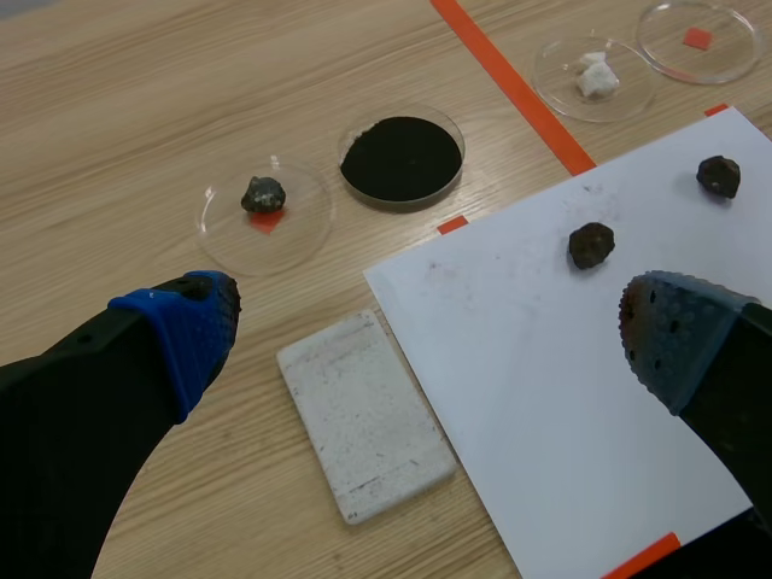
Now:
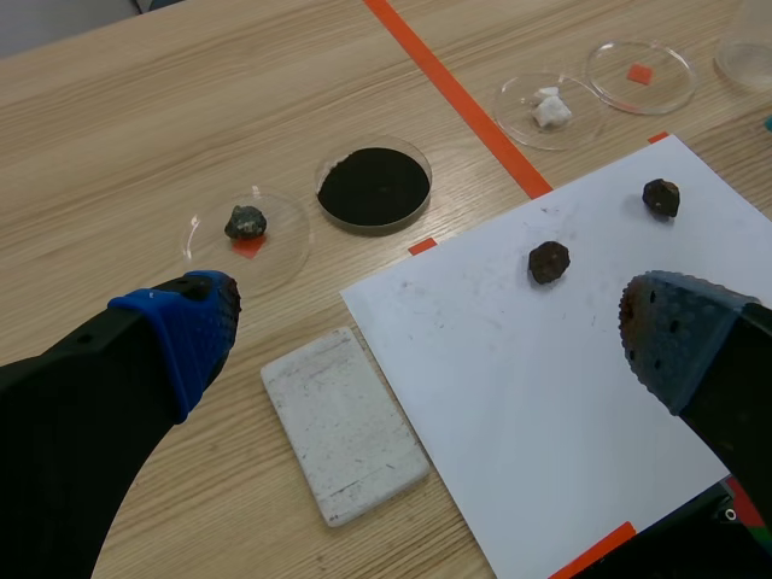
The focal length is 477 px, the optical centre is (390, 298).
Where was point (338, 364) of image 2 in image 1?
[360, 351]
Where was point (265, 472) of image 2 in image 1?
[281, 462]
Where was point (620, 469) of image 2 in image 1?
[665, 475]
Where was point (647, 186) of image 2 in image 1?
[703, 163]
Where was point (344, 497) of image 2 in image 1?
[364, 494]
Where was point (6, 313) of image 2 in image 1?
[14, 285]
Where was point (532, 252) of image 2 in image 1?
[573, 234]
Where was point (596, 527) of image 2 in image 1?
[636, 537]
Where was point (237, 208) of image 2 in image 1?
[254, 179]
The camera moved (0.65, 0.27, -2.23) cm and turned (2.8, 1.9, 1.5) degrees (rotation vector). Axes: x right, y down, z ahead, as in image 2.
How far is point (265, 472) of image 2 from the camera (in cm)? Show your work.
Match in image 1: (281, 462)
Lens distortion: small
Without the rotation = (281, 462) rotated by (-2.8, -1.9, -1.5) degrees = (267, 493)
Parallax in y = 493 - 472 = 21 px
Pixels from centre = 493 - 298 = 195 px
Depth = (focal length * move down - pixels from centre * move ahead) / parallax = (477 * 0.27 - 195 * (-2.23)) / 21 = (128.79 - (-434.85)) / 21 = 563.64 / 21 = 26.8 cm
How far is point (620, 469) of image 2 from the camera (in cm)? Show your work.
Match in image 1: (665, 475)
Lens distortion: small
Without the rotation = (665, 475) rotated by (-2.8, -1.9, -1.5) degrees = (654, 491)
Parallax in x = 654 - 620 = 34 px
Pixels from centre = 654 - 390 = 264 px
Depth = (focal length * move right - pixels from centre * move ahead) / parallax = (477 * 0.65 - 264 * (-2.23)) / 34 = (310.05 - (-588.72)) / 34 = 898.77 / 34 = 26.4 cm
